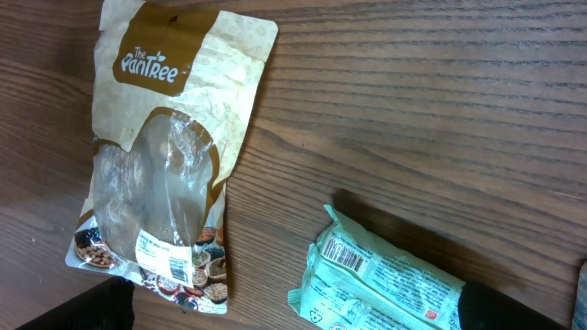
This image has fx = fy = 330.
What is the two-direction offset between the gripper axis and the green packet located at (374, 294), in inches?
Right by 1.7 inches, then down by 3.0 inches
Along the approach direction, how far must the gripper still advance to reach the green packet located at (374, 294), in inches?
3.0 inches
